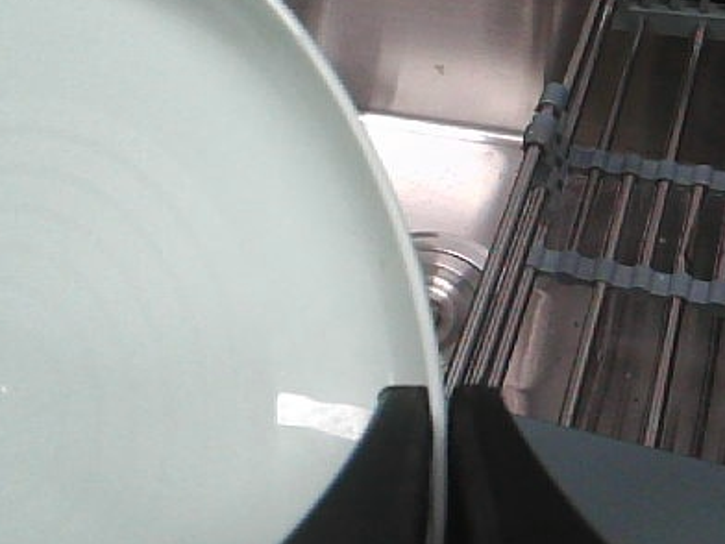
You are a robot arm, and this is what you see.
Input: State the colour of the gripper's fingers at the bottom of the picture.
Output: black
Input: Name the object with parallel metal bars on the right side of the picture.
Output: a roll-up drying rack
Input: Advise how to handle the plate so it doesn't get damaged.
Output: Grip the rim firmly, don't drop it
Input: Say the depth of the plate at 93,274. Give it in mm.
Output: 175 mm
